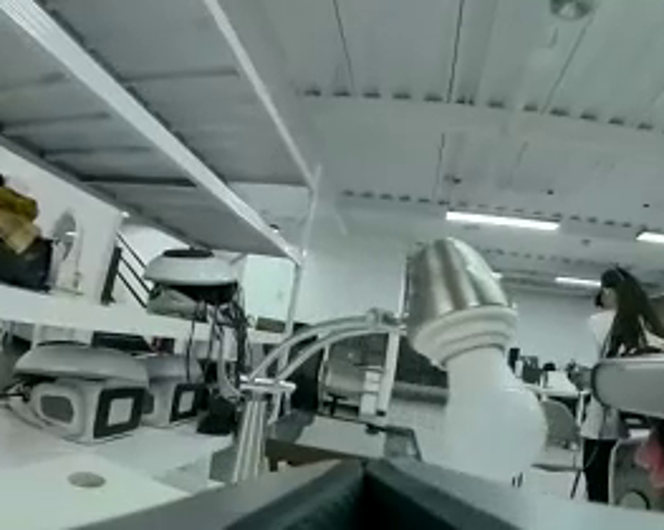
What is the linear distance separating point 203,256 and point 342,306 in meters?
3.794

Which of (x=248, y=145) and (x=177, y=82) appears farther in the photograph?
(x=248, y=145)

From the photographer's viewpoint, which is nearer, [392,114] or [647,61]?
[647,61]

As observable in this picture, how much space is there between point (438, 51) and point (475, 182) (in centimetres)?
190.9

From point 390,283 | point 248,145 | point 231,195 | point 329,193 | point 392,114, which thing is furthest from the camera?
point 390,283

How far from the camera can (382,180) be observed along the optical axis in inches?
162.02

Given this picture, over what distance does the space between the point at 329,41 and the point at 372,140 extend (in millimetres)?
1212

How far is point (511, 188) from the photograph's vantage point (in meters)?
3.709

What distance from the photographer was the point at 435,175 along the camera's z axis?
148.39 inches

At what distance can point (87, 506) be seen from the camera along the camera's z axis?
42.2 centimetres

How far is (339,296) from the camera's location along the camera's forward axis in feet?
16.250

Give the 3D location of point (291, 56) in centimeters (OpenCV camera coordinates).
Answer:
(-28.4, -142.8, 242.0)

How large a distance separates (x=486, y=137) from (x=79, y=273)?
3.991 meters

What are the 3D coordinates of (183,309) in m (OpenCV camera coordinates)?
(-0.444, 0.131, 1.095)

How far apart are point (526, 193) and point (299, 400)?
3087 millimetres

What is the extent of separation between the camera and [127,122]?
0.690 m

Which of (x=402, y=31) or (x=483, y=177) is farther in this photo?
(x=483, y=177)

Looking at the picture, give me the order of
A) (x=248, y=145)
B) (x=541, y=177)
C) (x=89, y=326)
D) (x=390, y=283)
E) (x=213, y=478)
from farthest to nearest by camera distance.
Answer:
(x=390, y=283) > (x=541, y=177) > (x=213, y=478) > (x=248, y=145) > (x=89, y=326)

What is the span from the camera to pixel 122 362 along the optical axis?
39.91 inches

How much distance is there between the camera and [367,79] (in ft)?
8.322

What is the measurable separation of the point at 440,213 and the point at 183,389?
3764mm

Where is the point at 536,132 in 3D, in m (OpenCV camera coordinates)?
(1.456, -0.954, 2.438)

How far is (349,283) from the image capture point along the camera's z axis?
16.258 feet
